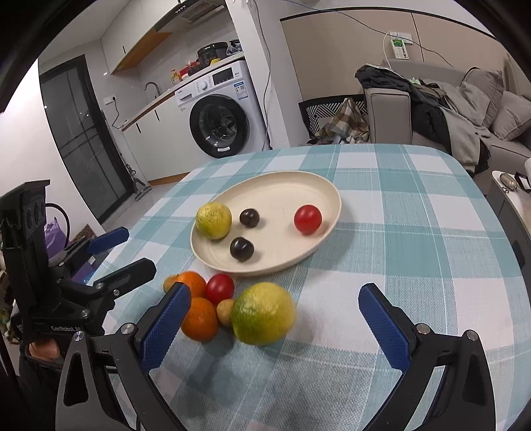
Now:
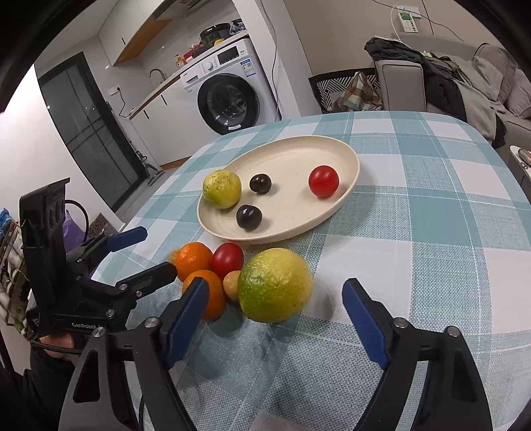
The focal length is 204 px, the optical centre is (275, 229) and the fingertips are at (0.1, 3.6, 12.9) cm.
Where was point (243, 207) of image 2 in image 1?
[235, 240]
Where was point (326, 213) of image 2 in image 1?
[309, 250]
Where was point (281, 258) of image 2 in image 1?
[270, 292]
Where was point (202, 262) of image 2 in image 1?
[197, 290]
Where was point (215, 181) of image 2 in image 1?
[208, 213]
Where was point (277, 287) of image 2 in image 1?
[266, 316]
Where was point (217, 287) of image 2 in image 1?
[211, 313]
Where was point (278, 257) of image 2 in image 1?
[267, 292]
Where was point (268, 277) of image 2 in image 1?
[259, 309]
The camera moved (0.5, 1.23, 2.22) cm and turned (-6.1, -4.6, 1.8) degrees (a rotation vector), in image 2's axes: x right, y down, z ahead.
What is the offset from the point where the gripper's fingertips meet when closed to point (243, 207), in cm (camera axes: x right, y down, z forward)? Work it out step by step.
Same point in image 1: (235, 240)
Lens distortion: too large to triangulate
Depth ~ 20.1 cm
Right of the camera = (x - centre x) * depth / focal length = (243 - 275) * 20.1 / 204 = -3.2 cm
Down from the camera = (y - centre y) * depth / focal length = (207 - 229) * 20.1 / 204 = -2.2 cm
From the fingertips = (right, down, depth) - fingertips = (-3.2, -2.2, 20.1) - (0.1, 3.6, 12.9) = (-3.3, -5.8, 7.2) cm
Between the fingers? no
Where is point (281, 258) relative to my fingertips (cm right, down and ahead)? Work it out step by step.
Same point in image 1: (270, 292)
Lens distortion: too large to triangulate
Depth ~ 12.1 cm
Right of the camera = (x - centre x) * depth / focal length = (281 - 275) * 12.1 / 204 = 0.4 cm
Down from the camera = (y - centre y) * depth / focal length = (258 - 229) * 12.1 / 204 = 1.7 cm
From the fingertips = (right, down, depth) - fingertips = (0.4, 1.7, 12.1) - (0.1, 3.6, 12.9) = (0.3, -1.9, -0.8) cm
Between the fingers? no
